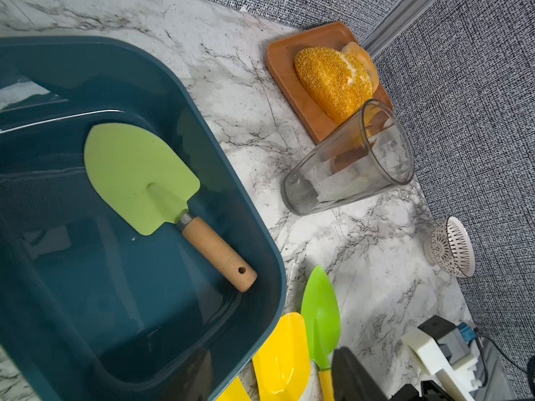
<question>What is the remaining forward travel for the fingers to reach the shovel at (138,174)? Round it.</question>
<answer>About 15 centimetres</answer>
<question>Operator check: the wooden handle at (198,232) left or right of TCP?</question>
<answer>Left</answer>
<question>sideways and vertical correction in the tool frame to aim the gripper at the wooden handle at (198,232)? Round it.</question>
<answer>Left: 6 centimetres, down: 2 centimetres</answer>
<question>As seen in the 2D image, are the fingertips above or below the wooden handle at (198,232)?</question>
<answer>Below</answer>
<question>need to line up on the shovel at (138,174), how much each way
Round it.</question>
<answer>Left: 12 centimetres, up: 2 centimetres</answer>
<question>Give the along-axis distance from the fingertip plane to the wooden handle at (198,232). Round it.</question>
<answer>About 13 centimetres</answer>
